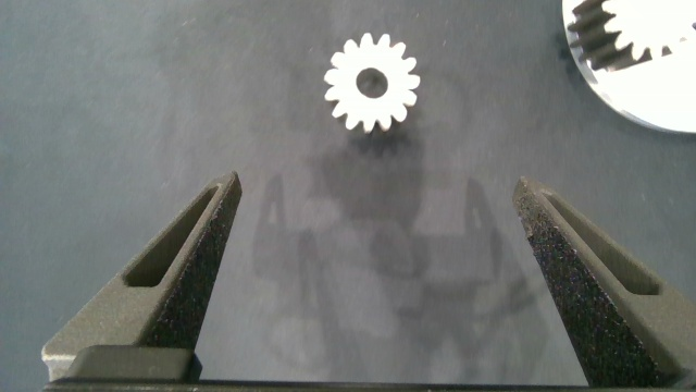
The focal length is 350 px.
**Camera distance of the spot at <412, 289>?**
19.6 cm

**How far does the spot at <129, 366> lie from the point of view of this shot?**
5.8 cm

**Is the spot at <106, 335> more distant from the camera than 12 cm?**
No

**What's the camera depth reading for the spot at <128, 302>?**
7.2 cm

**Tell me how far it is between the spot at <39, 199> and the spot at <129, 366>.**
19.1 cm

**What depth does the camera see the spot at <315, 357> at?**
20.2 cm

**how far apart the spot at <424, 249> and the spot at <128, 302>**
15.0 cm

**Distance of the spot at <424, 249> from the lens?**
19.4 cm

